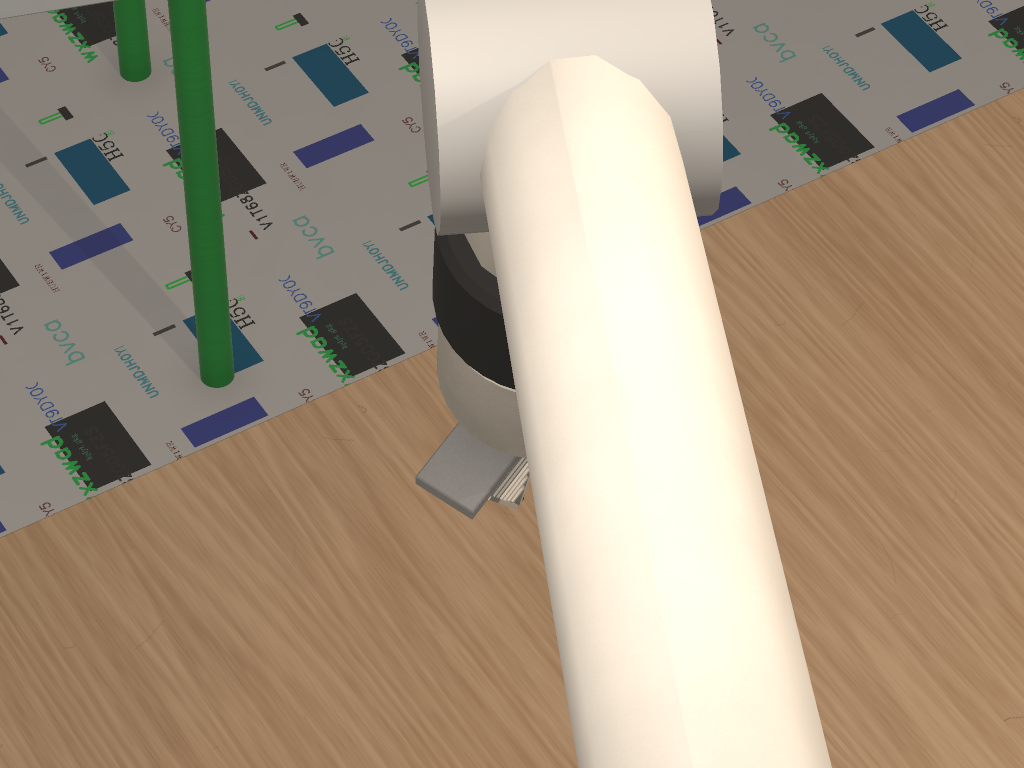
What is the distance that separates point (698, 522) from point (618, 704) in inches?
2.39

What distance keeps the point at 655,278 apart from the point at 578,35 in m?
0.116

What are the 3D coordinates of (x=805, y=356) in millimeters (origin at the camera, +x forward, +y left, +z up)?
(1864, -143, 13)

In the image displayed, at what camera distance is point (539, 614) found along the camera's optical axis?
69.03 inches

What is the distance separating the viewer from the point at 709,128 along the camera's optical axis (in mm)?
1095

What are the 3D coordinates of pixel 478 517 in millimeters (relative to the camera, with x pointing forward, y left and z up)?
(1793, 16, -63)

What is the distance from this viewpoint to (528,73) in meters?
1.089

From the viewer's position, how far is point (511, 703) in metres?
1.718

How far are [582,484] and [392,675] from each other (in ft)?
2.612

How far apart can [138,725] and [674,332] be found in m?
0.771

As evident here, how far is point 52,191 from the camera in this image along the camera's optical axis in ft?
10.758

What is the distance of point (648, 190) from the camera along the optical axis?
40.98 inches

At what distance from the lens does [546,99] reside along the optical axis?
1.077 meters

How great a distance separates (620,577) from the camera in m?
0.910

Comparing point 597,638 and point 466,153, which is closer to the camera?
point 597,638

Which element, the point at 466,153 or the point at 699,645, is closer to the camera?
the point at 699,645

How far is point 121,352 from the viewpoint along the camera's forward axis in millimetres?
3149

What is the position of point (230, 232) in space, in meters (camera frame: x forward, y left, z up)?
(3.245, 0.239, 0.129)

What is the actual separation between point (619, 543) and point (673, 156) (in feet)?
0.605

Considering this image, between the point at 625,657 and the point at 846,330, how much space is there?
1.002 metres
